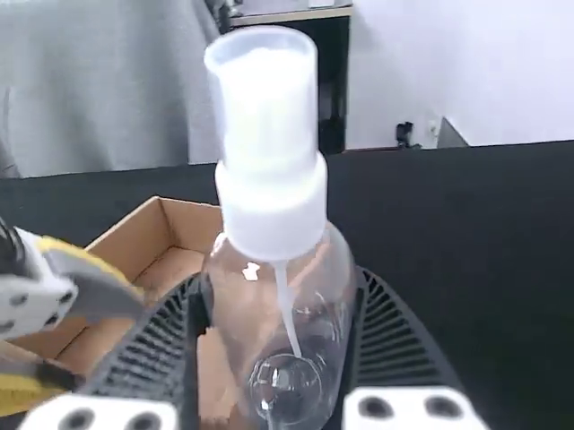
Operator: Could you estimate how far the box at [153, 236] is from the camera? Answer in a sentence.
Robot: Relative to the camera, the box at [153, 236] sits at a depth of 34.6 cm.
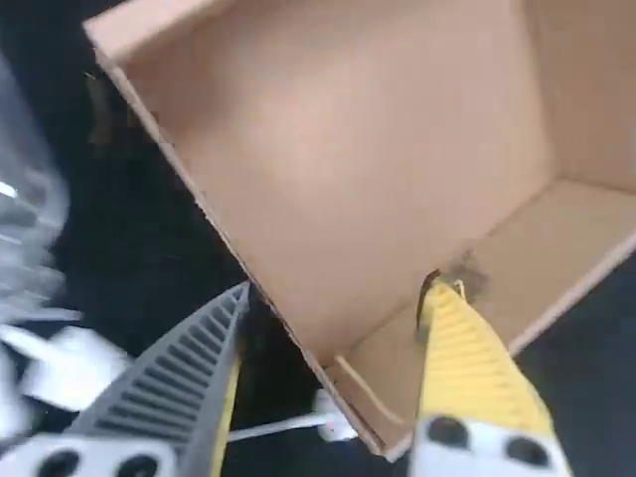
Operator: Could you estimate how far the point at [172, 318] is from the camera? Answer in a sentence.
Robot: Relative to the camera, the point at [172, 318] sits at a depth of 17.6 cm.
